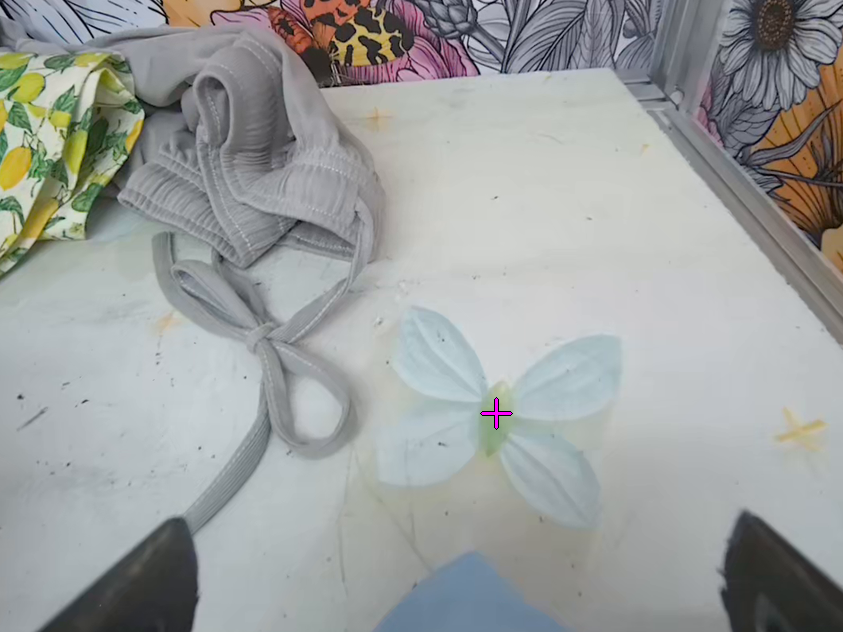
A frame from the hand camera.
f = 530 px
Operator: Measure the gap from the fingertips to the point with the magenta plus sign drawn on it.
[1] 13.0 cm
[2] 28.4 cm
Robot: [1] 13.0 cm
